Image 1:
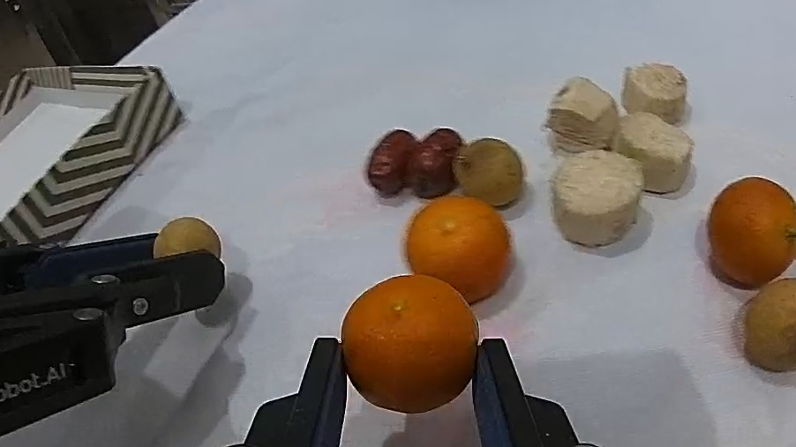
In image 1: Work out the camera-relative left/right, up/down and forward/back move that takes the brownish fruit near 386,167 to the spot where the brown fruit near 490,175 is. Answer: 0.036 m right, then 0.004 m down, then 0.019 m back
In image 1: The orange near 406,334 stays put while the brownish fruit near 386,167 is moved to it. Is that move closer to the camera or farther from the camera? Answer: Closer
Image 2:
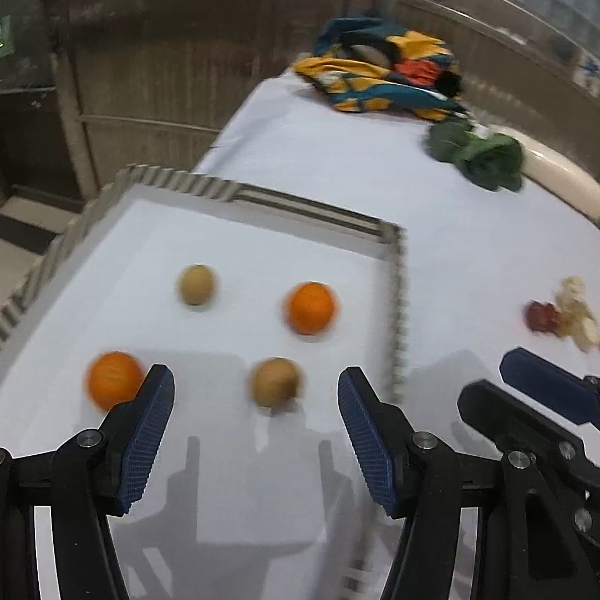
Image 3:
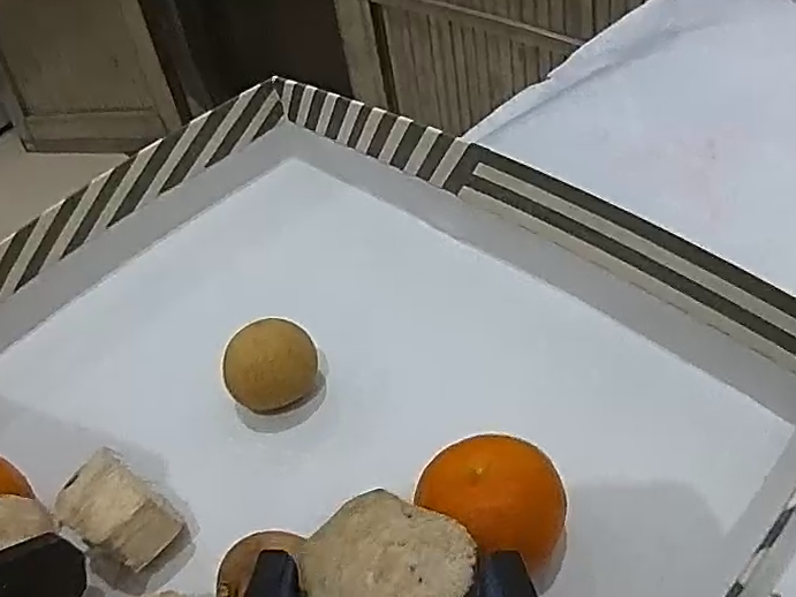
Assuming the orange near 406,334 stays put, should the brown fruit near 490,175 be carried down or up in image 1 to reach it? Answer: Down
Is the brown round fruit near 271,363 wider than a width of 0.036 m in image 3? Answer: Nope
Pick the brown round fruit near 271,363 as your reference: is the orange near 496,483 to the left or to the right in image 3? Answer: Right
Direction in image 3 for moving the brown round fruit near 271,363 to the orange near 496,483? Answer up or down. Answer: Down
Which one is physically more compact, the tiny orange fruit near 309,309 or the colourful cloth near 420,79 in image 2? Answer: The tiny orange fruit
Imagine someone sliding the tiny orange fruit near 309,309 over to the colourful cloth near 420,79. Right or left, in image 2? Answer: Right
